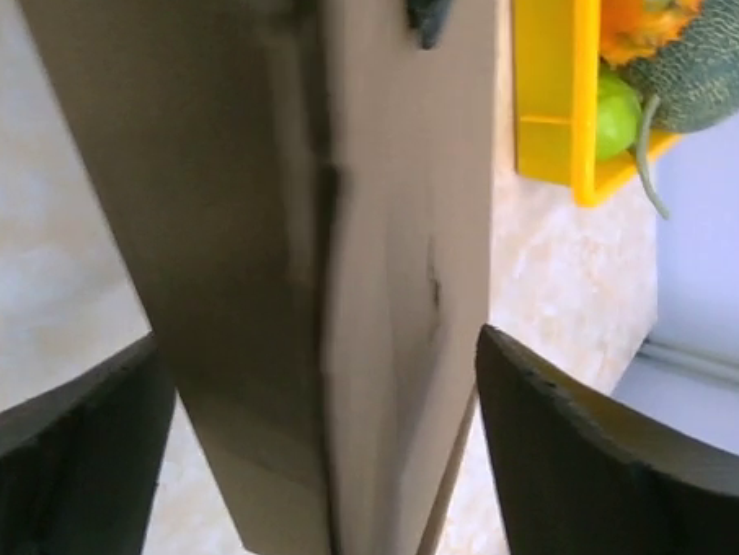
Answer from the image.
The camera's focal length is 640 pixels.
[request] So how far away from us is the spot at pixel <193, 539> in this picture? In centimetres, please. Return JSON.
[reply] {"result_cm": 32.1}
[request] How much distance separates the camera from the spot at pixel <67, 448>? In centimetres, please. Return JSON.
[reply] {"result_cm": 8.6}
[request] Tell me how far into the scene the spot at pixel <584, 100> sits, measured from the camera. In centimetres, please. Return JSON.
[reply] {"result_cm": 40.6}
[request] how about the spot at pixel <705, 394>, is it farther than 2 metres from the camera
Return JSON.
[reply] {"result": false}
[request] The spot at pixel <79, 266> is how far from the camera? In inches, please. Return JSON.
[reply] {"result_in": 9.6}
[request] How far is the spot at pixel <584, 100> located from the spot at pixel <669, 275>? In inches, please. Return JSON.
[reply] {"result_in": 18.6}
